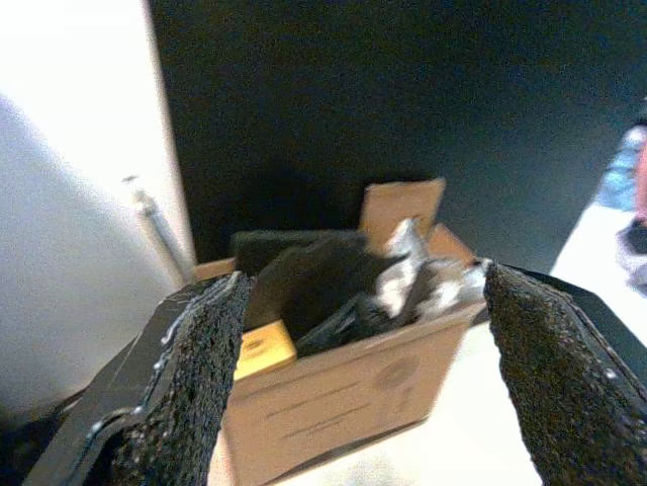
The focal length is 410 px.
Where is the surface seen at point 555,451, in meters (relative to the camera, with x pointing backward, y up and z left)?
(-0.075, -0.038, -0.042)

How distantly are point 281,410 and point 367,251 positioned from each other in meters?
0.273

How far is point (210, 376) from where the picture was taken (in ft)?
0.269

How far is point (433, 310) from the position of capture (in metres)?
0.605

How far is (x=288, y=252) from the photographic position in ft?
1.821

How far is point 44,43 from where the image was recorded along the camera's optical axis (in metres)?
0.510

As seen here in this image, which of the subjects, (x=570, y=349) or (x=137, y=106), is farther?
(x=137, y=106)

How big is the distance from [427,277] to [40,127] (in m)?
0.571

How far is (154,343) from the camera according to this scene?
0.229 ft

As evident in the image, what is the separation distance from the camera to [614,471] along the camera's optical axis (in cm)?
6.1

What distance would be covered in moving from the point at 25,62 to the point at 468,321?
2.384 feet

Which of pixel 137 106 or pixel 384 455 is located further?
pixel 384 455

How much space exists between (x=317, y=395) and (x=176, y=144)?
420 millimetres

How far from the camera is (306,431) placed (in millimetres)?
710

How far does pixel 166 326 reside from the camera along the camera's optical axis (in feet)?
0.241

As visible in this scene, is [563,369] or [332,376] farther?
[332,376]

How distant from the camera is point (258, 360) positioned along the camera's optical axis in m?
0.578

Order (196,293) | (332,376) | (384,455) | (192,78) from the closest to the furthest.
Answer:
(196,293) → (192,78) → (332,376) → (384,455)

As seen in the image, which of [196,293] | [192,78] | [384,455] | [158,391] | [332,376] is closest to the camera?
[158,391]

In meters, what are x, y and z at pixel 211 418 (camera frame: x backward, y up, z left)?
(-0.084, -0.036, 0.023)

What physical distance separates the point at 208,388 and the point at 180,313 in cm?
1.6

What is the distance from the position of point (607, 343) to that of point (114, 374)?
0.261 feet

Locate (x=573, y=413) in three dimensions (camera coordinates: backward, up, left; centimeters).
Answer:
(-6.9, -2.9, -4.2)
